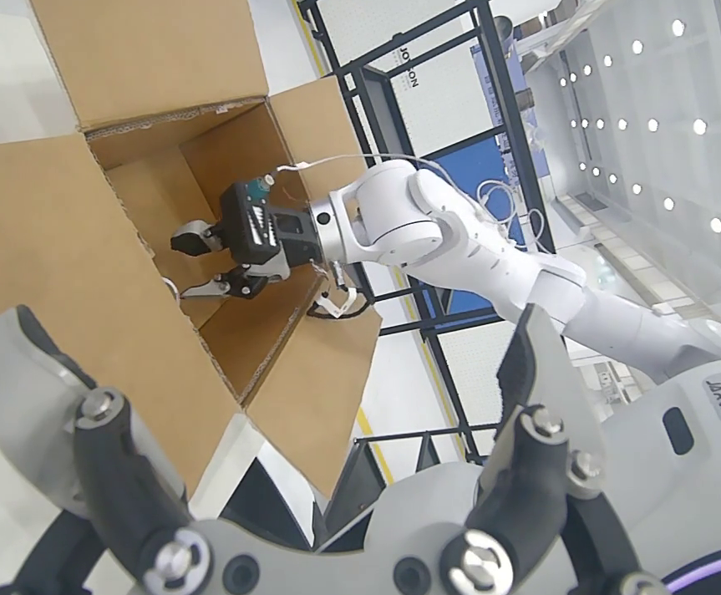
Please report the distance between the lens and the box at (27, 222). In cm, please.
17.8 cm
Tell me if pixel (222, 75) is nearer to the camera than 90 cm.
yes
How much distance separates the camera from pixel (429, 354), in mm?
3597 mm
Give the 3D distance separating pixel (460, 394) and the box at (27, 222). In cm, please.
381.0 cm
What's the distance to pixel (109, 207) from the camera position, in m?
0.236 m
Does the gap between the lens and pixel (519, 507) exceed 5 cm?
yes
